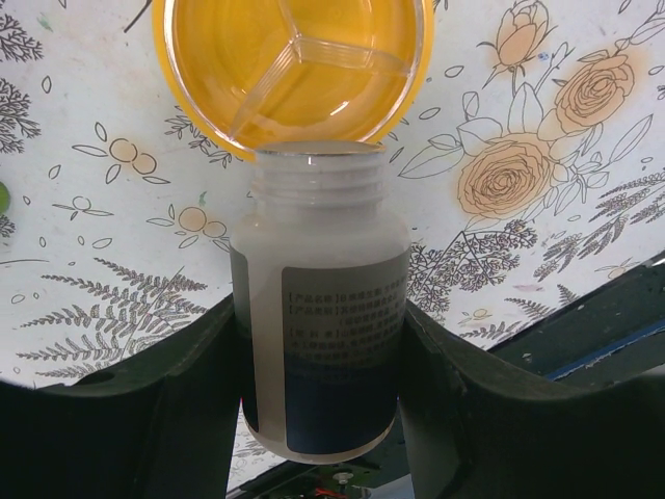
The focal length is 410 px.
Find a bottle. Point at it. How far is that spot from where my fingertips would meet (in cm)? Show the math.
Where the fingertips would meet: pixel (320, 302), depth ~ 14.9 cm
Bottle: pixel (319, 254), depth ~ 9.3 cm
Forward = object depth - fingertip depth = 9.3 - 14.9 = -5.6 cm
Right of the fingertips ~ 0.0 cm
Down from the fingertips ~ -1.8 cm
Straight-line distance = sqrt(forward**2 + right**2 + down**2) = sqrt((-5.6)**2 + 0.0**2 + (-1.8)**2) = 5.9 cm
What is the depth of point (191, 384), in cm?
8.4
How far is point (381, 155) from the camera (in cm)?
9.7
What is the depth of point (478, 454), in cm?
6.3
